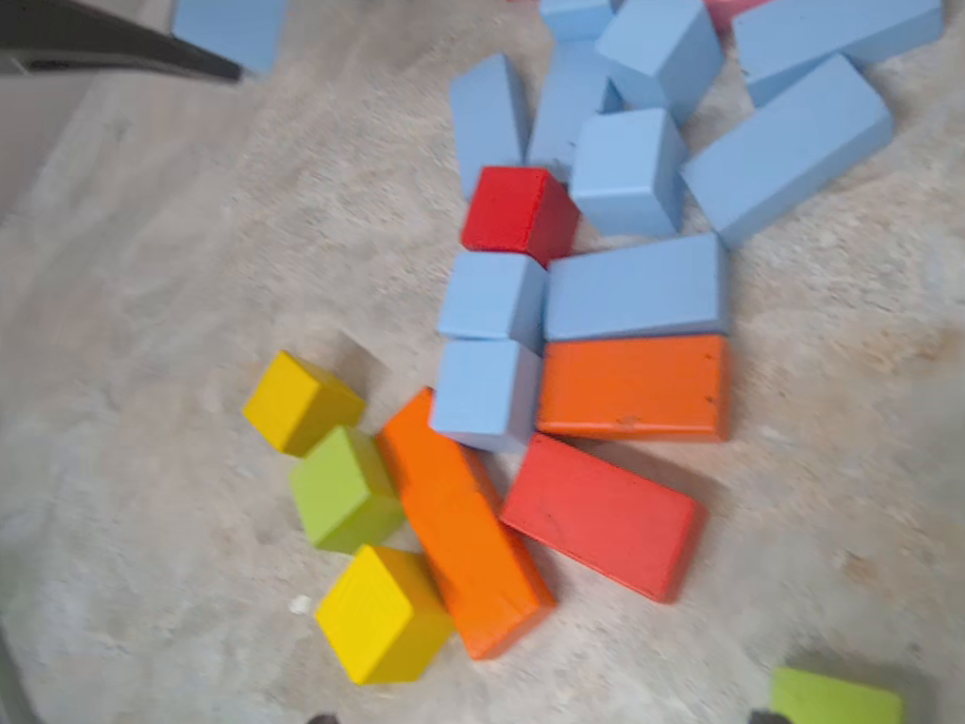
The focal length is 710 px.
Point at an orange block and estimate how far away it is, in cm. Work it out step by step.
Pixel: (626, 388)
Endpoints: (542, 388), (728, 388)
Apparent size = 728 − 542 = 186 px
Actual size ≈ 6.4 cm
Depth = focal length × actual size ÷ apparent size = 710 × 6.4 ÷ 186 = 24.4 cm
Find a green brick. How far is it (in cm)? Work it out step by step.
Pixel: (346, 497)
Endpoints: (299, 509), (386, 473)
Apparent size = √((386 − 299)² + (509 − 473)²) = 94 px
Actual size ≈ 3.5 cm
Depth = focal length × actual size ÷ apparent size = 710 × 3.5 ÷ 94 = 26.4 cm
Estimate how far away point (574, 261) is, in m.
0.258
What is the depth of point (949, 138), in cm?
22.2
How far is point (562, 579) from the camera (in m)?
0.236
